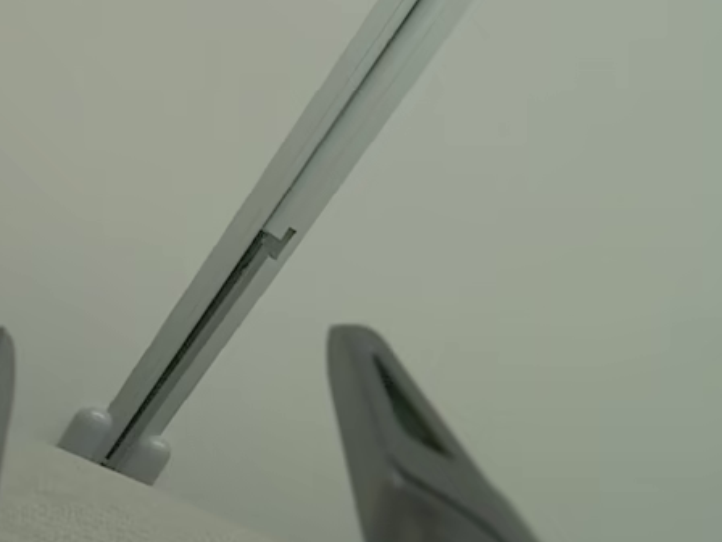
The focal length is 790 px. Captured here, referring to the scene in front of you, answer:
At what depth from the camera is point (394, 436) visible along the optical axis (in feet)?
0.283

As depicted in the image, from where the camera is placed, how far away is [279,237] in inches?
29.97

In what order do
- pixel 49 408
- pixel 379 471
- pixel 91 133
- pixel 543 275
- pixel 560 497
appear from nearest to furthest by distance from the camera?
pixel 379 471
pixel 91 133
pixel 49 408
pixel 543 275
pixel 560 497

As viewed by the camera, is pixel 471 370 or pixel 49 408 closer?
pixel 49 408

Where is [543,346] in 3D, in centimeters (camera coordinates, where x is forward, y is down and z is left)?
(89.5, 7.9, -18.7)

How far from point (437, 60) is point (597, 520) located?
0.596 m

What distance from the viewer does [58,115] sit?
645 millimetres

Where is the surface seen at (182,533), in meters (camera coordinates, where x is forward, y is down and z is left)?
(0.456, 0.155, 0.104)

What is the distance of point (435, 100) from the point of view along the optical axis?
2.484 feet

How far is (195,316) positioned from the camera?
765 mm

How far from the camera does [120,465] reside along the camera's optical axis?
2.599ft

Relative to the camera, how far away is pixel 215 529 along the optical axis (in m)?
0.494

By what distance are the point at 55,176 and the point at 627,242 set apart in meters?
0.573

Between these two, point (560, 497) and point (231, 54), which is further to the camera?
point (560, 497)

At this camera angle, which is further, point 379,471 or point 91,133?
point 91,133

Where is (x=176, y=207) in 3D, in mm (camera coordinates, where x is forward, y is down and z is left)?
(712, -60, 168)

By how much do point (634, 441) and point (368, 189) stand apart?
457mm

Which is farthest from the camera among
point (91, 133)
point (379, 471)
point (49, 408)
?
point (49, 408)

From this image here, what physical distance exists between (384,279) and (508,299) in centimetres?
13.7

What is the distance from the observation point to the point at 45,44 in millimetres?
621

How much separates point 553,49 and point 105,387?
528 millimetres

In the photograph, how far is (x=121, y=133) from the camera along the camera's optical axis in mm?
669

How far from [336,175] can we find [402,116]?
79mm
